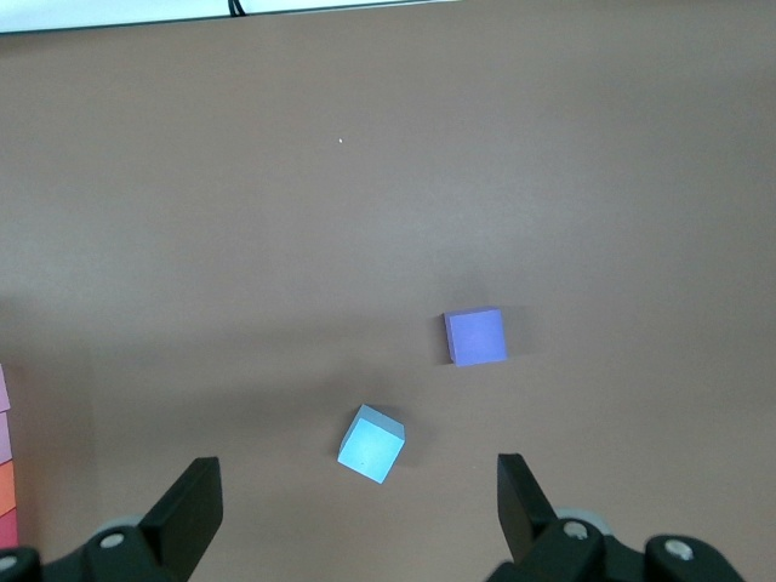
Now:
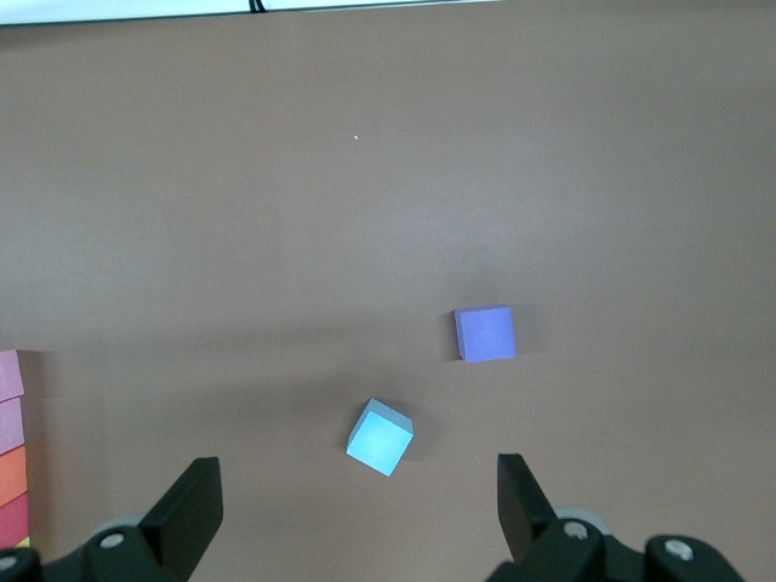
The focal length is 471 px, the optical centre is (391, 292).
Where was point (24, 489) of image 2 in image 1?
[13, 505]
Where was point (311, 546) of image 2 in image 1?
[305, 555]
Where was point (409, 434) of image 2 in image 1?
[400, 440]
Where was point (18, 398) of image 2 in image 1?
[5, 413]
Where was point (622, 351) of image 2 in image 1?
[616, 350]
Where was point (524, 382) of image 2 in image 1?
[517, 384]
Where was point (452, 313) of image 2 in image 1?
[442, 316]
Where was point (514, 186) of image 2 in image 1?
[502, 185]
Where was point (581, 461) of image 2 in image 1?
[577, 463]
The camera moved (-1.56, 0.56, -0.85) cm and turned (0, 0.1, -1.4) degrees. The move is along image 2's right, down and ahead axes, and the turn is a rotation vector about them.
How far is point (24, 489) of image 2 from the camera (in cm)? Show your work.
Match in image 1: (13, 505)
Lens distortion: small
With the camera's turn undone = (13, 505) rotated by (0, -0.1, 1.4) degrees = (7, 496)
Shift in x = 7 - 24 = -17 px
Pixels from centre = 7 - 391 = -384 px
Depth = (focal length * move right - pixels from centre * move ahead) / shift = (471 * (-1.56) - (-384) * (-0.85)) / (-17) = (-734.76 - 326.4) / (-17) = -1061.16 / (-17) = 62.4 cm
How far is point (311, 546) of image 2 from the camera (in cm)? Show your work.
Match in image 1: (305, 555)
Lens distortion: small
With the camera's turn undone = (305, 555) rotated by (0, -0.1, 1.4) degrees = (298, 553)
Shift in x = 298 - 311 = -13 px
Pixels from centre = 298 - 391 = -93 px
Depth = (focal length * move right - pixels from centre * move ahead) / shift = (471 * (-1.56) - (-93) * (-0.85)) / (-13) = (-734.76 - 79.05) / (-13) = -813.81 / (-13) = 62.6 cm
